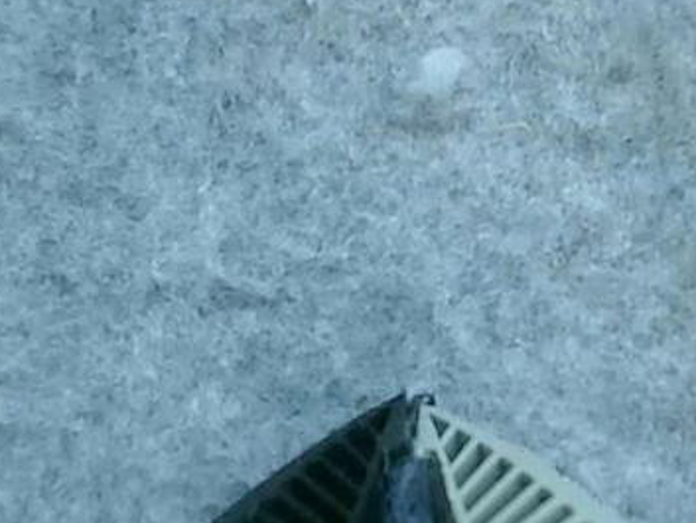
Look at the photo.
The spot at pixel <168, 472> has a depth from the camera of 143 millimeters.
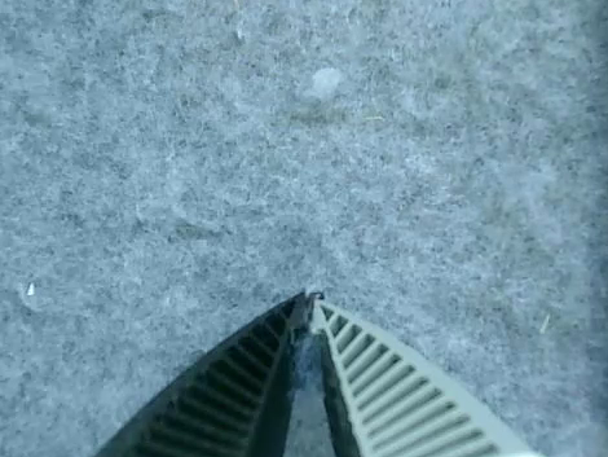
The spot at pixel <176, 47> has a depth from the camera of 143 millimeters.
